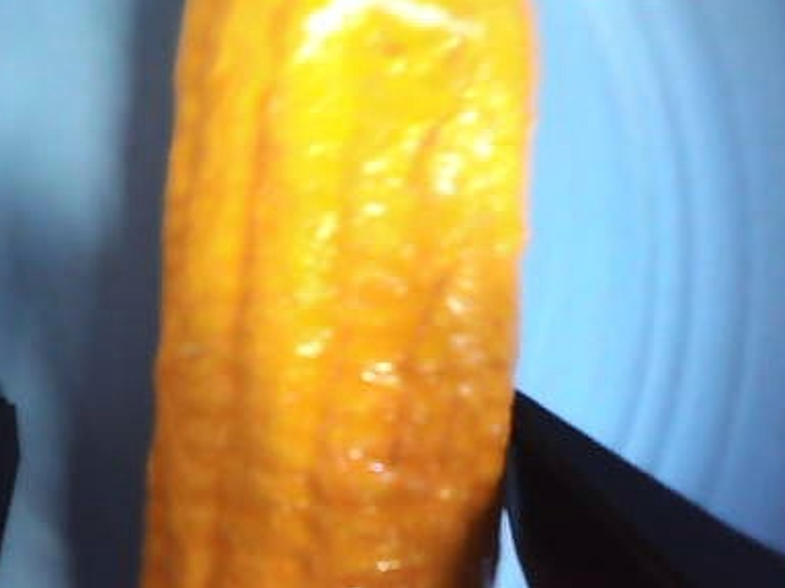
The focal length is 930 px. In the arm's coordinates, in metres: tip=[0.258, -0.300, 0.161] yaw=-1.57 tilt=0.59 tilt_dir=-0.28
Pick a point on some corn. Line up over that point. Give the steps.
Corn: at (337, 320)
Spot straight below the gripper: (267, 419)
Gap right in the picture ≈ 0.004 m
Gap up in the picture ≈ 0.012 m
Picture right, in the arm's axes = (cos(yaw), sin(yaw)) = (cos(-1.57), sin(-1.57)) = (0.001, -1.000)
Picture up, in the arm's axes = (-sin(yaw), cos(yaw)) = (1.000, 0.001)
Move = gap right * picture right + gap up * picture up = 0.004 * (0.001, -1.000) + 0.012 * (1.000, 0.001) = (0.012, -0.004) m
Goal = tip + move = (0.258, -0.300) + (0.012, -0.004) = (0.270, -0.304) m
Distance to move = sqrt(0.012^2 + (-0.004)^2) = 0.013 m
Lined up already (within 0.02 m)? 0.013 < 0.02, so yes
